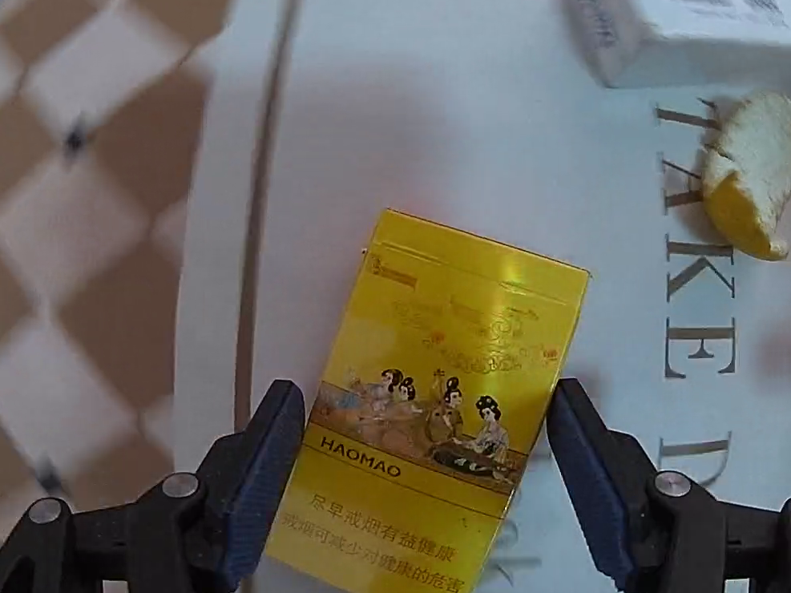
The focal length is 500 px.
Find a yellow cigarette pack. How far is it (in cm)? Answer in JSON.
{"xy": [453, 339], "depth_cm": 10.9}
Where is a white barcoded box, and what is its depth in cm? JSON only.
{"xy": [667, 10], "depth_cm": 11.3}
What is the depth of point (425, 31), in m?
0.14
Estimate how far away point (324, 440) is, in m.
0.11
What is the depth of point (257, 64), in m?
0.14
